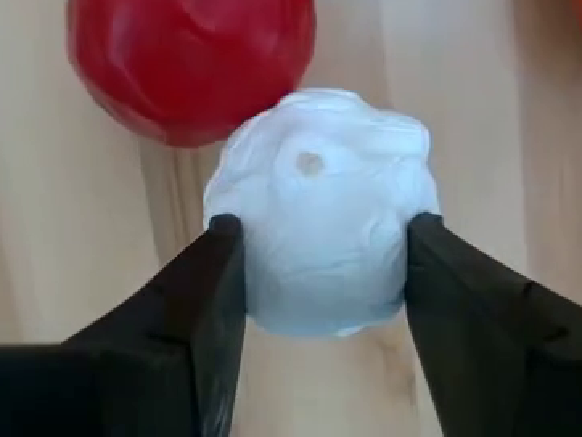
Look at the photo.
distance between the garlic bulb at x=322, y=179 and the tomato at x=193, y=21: 4.8cm
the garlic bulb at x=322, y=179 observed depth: 10.6cm
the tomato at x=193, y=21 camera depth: 12.0cm
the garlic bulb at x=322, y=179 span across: 4.3cm
